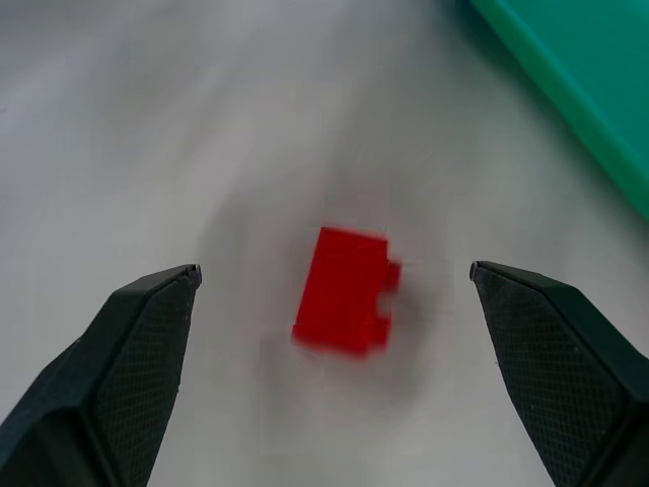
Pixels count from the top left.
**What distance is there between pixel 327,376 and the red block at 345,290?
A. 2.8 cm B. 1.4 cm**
A

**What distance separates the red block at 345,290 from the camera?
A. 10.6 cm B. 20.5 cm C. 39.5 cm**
A

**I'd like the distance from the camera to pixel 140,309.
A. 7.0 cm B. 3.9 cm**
A

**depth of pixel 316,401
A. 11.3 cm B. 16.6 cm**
A

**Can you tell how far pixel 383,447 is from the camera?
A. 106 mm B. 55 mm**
A

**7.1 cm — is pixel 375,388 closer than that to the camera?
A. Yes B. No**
B

